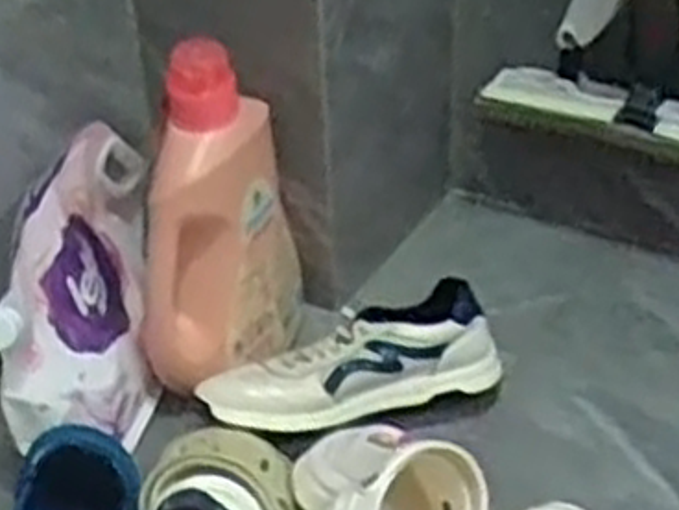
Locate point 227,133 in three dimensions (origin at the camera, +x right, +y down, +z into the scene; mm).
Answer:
(-99, -106, 1164)

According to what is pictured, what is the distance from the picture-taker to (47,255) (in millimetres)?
1100

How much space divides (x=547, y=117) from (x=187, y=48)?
39.0 centimetres

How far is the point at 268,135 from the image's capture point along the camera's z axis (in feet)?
3.973

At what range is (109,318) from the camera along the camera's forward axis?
117.0 cm

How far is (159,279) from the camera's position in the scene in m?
1.163

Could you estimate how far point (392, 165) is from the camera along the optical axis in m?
1.447

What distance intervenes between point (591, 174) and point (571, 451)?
344 millimetres

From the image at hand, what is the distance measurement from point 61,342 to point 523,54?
2.036ft

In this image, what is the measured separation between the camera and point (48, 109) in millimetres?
1192

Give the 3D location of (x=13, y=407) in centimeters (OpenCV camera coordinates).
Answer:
(-27.8, 12.9, 108.9)

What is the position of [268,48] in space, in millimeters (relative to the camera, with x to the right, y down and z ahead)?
(-67, -189, 1230)

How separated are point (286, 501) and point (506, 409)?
0.937 feet

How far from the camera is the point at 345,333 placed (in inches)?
47.05

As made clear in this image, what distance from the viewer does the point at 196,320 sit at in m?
1.182

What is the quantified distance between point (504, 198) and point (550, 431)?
35.9 centimetres

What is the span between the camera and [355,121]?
4.538ft

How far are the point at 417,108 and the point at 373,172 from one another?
0.087 meters
